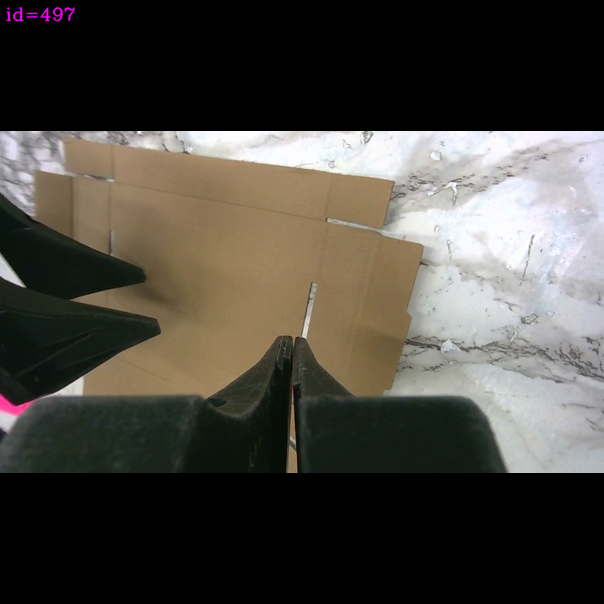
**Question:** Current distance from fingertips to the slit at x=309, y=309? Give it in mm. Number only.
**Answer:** 67

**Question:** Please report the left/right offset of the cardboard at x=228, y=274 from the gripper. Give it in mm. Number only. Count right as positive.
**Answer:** -52

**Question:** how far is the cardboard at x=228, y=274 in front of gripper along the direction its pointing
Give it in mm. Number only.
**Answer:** 86

